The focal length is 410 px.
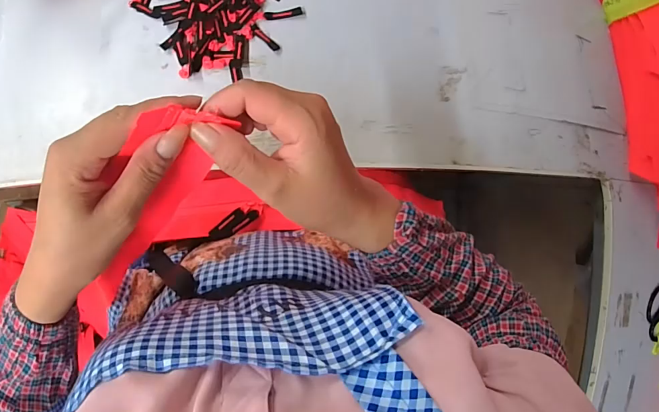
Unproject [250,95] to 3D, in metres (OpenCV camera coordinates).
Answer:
(-0.040, -0.060, 0.216)

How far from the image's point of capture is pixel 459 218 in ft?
3.615

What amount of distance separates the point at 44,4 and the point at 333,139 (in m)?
0.496

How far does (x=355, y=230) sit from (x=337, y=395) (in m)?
0.112

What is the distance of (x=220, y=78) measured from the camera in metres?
0.466

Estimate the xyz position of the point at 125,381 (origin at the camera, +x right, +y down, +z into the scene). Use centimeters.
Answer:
(-10.1, 9.0, 17.8)

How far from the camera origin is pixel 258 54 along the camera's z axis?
47.9cm

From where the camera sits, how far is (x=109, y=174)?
208mm

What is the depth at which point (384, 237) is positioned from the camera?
0.284m

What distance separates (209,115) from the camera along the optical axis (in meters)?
0.217

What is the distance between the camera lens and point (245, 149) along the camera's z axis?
0.222 metres

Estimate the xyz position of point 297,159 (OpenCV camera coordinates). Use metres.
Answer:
(-0.018, -0.026, 0.232)

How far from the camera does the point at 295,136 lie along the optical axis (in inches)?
8.85

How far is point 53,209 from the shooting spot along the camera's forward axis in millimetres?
191
